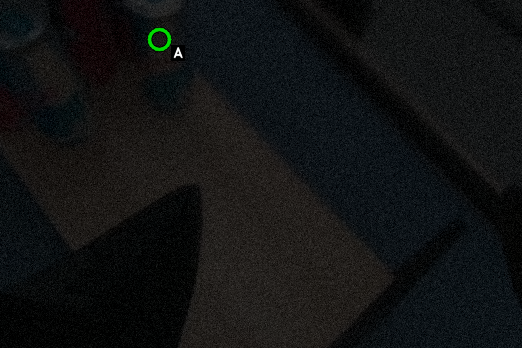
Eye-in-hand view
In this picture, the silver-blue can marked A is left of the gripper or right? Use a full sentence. The lateral correction needed for the silver-blue can marked A is to the left.
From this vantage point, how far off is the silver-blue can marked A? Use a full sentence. Judging by eye, the silver-blue can marked A is 41.3 centimeters from the camera.
